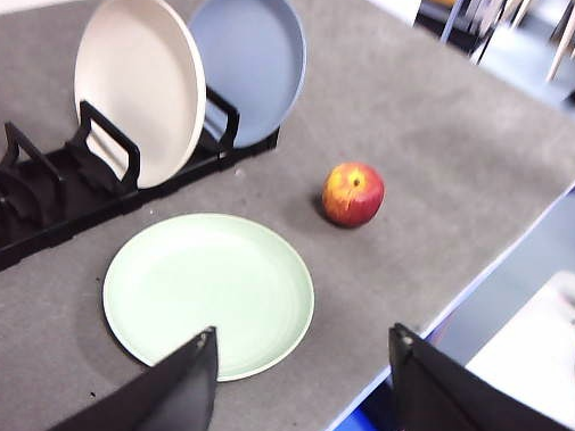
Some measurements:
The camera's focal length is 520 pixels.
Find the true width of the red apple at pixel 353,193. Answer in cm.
It measures about 7.3 cm.
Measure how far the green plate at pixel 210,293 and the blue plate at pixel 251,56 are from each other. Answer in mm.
That's roughly 320 mm.
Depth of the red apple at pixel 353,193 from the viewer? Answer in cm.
It's roughly 59.5 cm from the lens.
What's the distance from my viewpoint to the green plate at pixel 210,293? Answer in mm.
522 mm.
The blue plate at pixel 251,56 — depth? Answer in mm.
Estimated at 659 mm.
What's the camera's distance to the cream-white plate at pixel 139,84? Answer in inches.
Maybe 23.1 in.
